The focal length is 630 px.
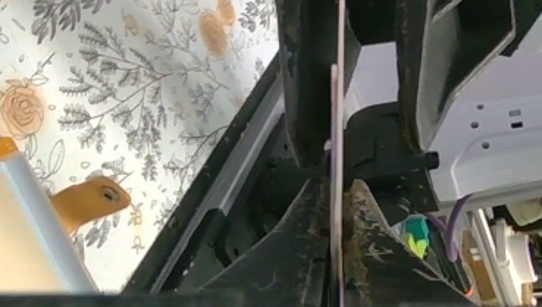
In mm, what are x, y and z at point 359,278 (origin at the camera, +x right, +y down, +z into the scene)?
(12, 17, 88)

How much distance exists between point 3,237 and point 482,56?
0.713ft

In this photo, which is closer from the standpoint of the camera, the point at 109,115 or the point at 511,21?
the point at 511,21

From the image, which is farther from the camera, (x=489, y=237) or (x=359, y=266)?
(x=489, y=237)

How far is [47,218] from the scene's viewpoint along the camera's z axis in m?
0.305

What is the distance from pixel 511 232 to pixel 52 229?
1357mm

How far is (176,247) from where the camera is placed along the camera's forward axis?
0.427m

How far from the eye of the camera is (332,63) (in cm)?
16.5

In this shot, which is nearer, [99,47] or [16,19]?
[16,19]

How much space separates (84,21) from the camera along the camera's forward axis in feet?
1.286

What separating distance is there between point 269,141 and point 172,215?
0.155 metres

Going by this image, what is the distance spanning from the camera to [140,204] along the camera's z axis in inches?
15.83

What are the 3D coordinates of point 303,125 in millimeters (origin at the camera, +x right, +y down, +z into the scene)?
(8, -7, 154)

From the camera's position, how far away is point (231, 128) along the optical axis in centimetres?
52.2

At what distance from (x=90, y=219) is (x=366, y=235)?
0.253 metres

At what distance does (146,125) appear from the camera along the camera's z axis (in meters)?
0.424

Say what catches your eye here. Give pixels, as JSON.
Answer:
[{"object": "card", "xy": [337, 93]}]

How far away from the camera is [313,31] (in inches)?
6.41
